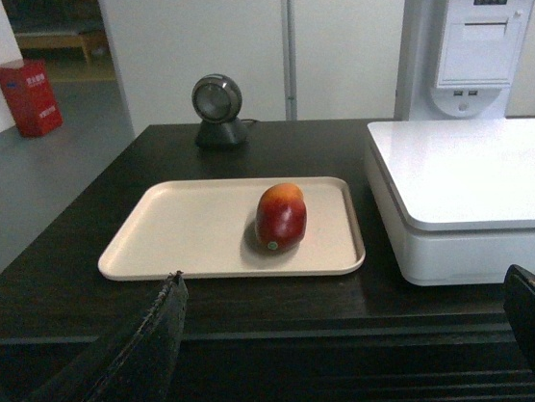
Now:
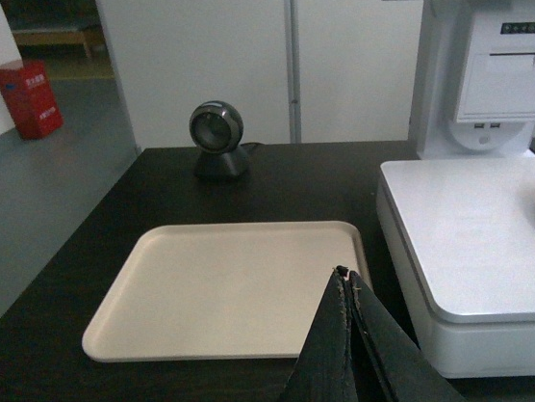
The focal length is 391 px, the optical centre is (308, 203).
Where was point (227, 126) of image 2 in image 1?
[227, 97]
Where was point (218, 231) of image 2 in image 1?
[219, 187]
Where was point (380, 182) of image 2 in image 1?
[367, 139]
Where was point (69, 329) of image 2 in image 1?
[86, 258]
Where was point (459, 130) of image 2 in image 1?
[440, 97]
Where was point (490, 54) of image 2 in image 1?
[465, 24]
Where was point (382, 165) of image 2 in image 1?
[369, 124]
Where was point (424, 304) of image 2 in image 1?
[400, 221]
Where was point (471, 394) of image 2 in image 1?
[443, 300]
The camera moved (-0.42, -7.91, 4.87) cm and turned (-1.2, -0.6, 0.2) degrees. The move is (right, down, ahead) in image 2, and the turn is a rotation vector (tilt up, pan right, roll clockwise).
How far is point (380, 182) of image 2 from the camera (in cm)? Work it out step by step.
In image 1: (367, 139)
Lens distortion: small
Without the rotation = (367, 139) rotated by (1.2, 0.6, -0.2) degrees = (371, 130)
Shift in y = 130 - 182 = -52 px
Pixels from centre = 130 - 203 = -73 px
Depth = (focal length × move down - pixels from centre × move ahead) / shift = (391 × (-7.91) - (-73) × 4.87) / (-52) = (-3092.81 - (-355.51)) / (-52) = -2737.3 / (-52) = 52.6 cm
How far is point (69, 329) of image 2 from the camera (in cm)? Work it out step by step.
In image 1: (86, 258)
Lens distortion: small
Without the rotation = (86, 258) rotated by (1.2, 0.6, -0.2) degrees = (92, 250)
Shift in y = 250 - 329 = -79 px
Pixels from centre = 250 - 203 = 47 px
Depth = (focal length × move down - pixels from centre × move ahead) / shift = (391 × (-7.91) - 47 × 4.87) / (-79) = (-3092.81 - 228.89) / (-79) = -3321.7 / (-79) = 42.0 cm
